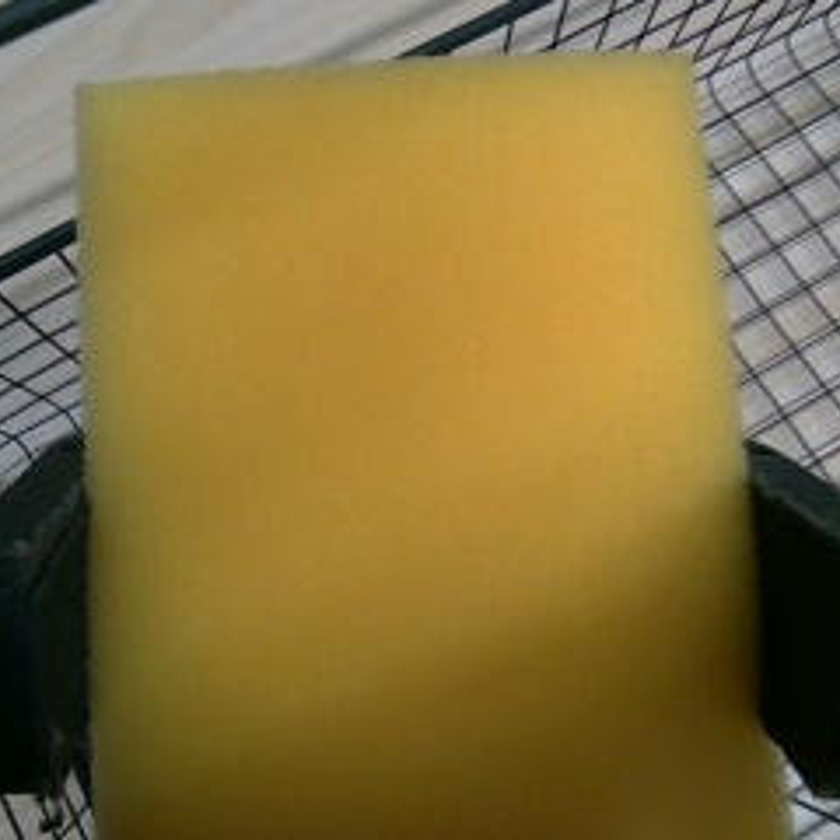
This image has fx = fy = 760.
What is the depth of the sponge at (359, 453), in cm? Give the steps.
Actual span ≈ 6.8 cm
Edge pixels: (90, 461), (740, 444)
Apparent span = √((740 − 90)² + (461 − 444)²) = 650 px
Depth = focal length × actual span / apparent span = 760 × 6.8 / 650 = 8.0 cm
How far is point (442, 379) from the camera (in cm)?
7.7
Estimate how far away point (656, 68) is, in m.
0.080
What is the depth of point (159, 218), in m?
0.077
